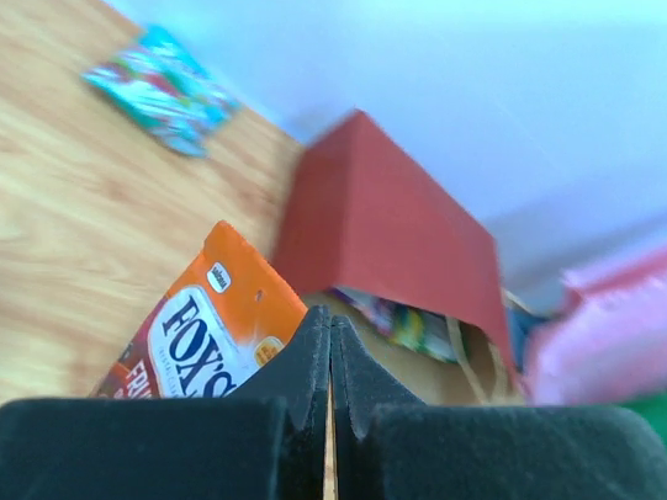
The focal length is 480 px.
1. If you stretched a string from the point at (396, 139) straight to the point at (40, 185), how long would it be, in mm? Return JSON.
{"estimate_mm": 468}
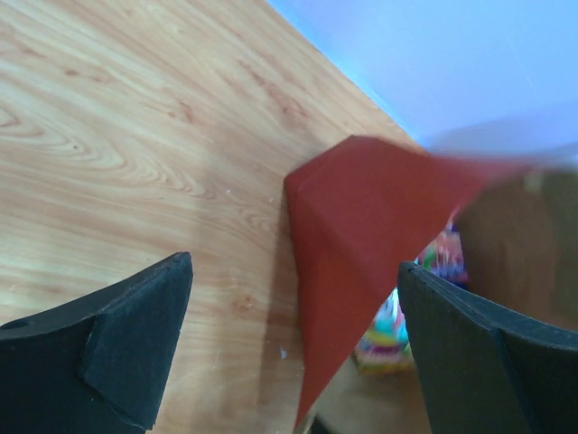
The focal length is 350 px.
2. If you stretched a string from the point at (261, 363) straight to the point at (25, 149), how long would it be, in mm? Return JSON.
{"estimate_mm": 311}
